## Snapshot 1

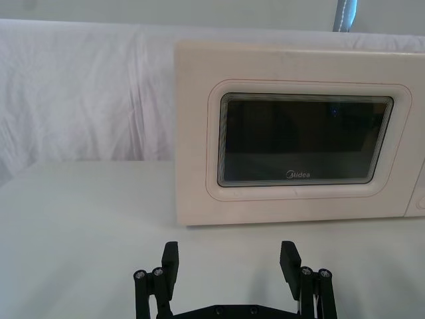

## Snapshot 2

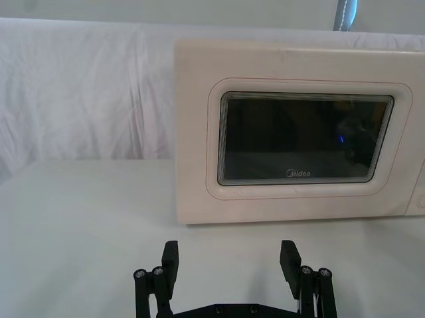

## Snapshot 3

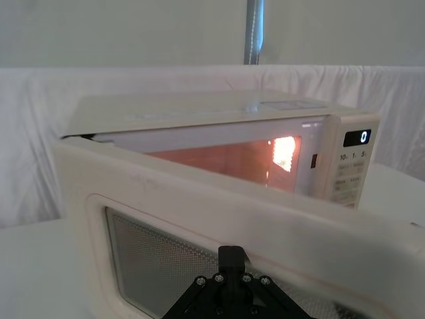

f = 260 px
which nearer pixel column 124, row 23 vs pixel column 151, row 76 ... Pixel column 151, row 76
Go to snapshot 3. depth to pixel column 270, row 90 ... 0.631 m
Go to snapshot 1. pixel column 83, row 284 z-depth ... 0.294 m
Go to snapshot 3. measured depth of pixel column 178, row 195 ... 0.182 m
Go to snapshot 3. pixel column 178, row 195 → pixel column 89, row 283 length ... 0.198 m
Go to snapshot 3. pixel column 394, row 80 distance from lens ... 0.861 m
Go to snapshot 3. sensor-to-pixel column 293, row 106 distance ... 0.424 m
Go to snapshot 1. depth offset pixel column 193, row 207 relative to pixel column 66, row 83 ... -0.264 m
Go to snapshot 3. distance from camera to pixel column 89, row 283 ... 0.294 m
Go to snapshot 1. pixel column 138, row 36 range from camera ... 0.598 m
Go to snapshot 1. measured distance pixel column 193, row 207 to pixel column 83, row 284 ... 0.154 m
